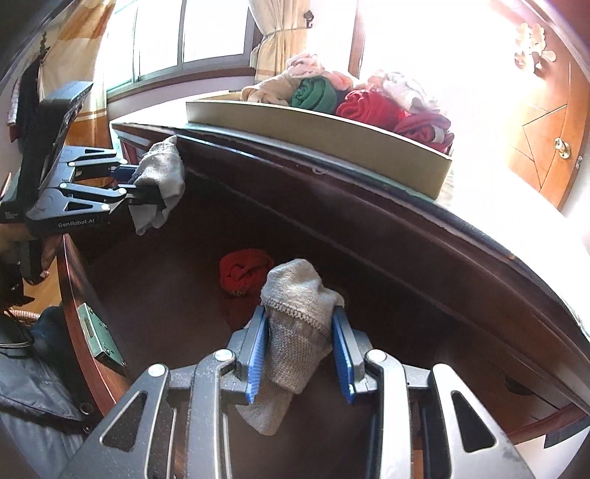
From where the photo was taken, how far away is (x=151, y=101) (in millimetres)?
1162

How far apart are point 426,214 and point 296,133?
103mm

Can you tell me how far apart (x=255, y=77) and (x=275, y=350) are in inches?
54.89

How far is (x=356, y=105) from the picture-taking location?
0.21m

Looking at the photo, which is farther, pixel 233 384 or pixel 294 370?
pixel 294 370

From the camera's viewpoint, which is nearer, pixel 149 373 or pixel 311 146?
pixel 149 373

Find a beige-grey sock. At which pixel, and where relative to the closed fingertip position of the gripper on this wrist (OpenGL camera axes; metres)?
(295, 324), offset (-0.003, 0.007, 0.031)

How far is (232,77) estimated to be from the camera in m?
1.03

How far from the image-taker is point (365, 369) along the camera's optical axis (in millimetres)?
74

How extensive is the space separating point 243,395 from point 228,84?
1.55 meters

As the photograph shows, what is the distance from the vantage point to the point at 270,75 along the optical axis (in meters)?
0.97

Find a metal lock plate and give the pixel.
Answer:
(100,332)

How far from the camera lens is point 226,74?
101.9 centimetres

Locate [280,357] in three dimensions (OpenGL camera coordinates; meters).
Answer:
(-0.009, -0.045, -0.097)

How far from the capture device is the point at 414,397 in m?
0.06

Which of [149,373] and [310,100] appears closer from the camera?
[149,373]

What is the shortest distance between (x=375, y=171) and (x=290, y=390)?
0.439 ft

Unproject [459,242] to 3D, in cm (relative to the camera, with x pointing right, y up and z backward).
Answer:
(8.6, 0.8, -10.1)

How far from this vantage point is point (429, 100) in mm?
163
